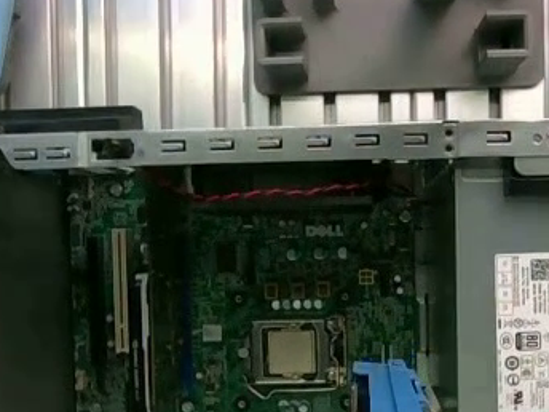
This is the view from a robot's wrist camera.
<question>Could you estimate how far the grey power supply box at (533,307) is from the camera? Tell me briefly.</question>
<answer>The depth of the grey power supply box at (533,307) is 28.5 cm.</answer>
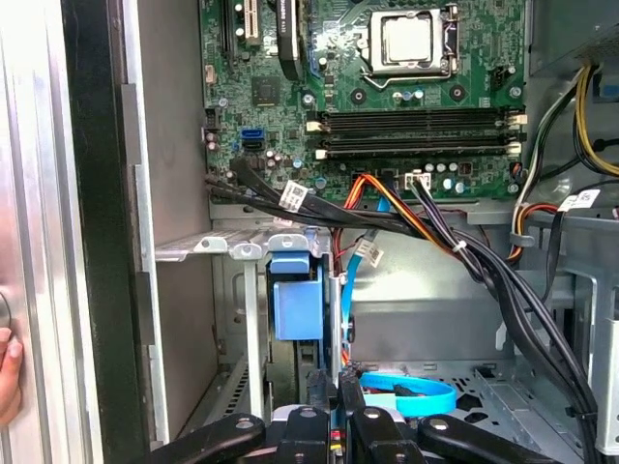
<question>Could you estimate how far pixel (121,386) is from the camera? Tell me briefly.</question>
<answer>The depth of pixel (121,386) is 15.8 cm.</answer>
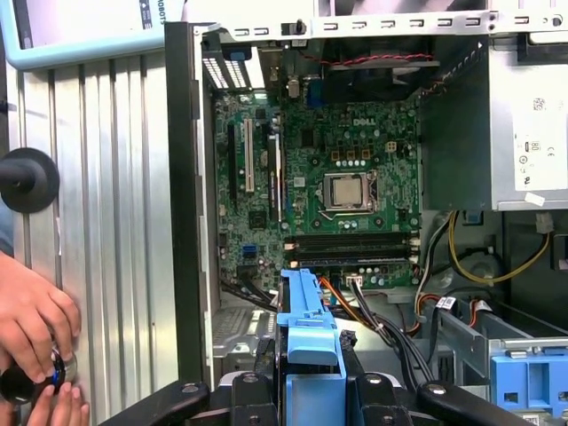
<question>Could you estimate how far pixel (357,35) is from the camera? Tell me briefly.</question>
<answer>The depth of pixel (357,35) is 26.7 cm.</answer>
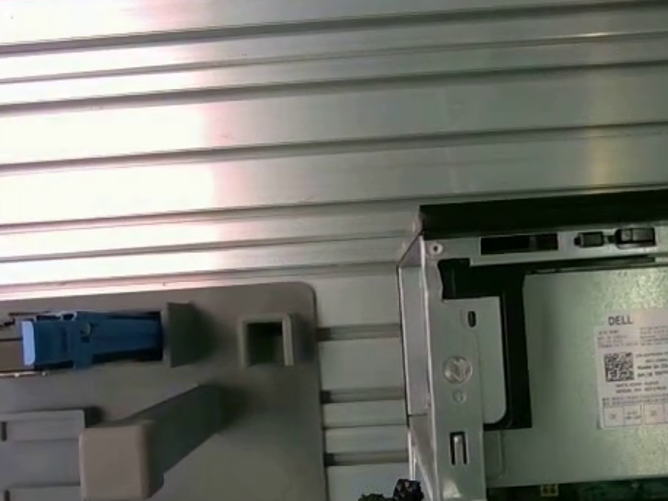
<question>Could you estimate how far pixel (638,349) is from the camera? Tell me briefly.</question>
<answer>The depth of pixel (638,349) is 20.1 cm.</answer>
